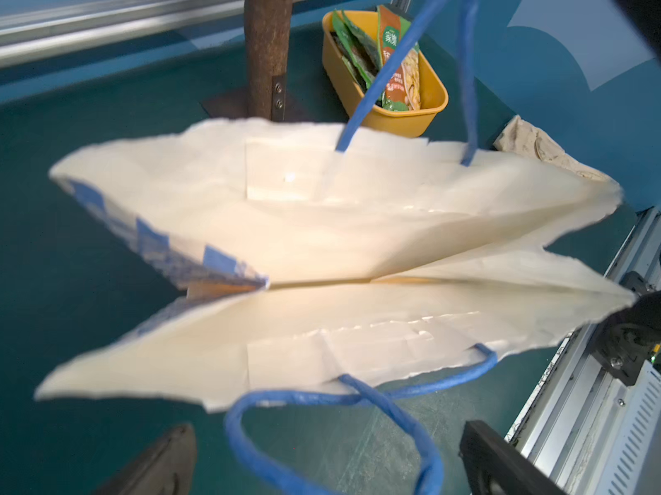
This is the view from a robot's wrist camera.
Find the left/right offset of the yellow tub at x=408, y=123 relative to the tips of the gripper. No need to be exact.
right 117 millimetres
Along the approach direction, how far must the gripper still advance to reach the yellow tub at x=408, y=123? No need to be exact.
400 millimetres
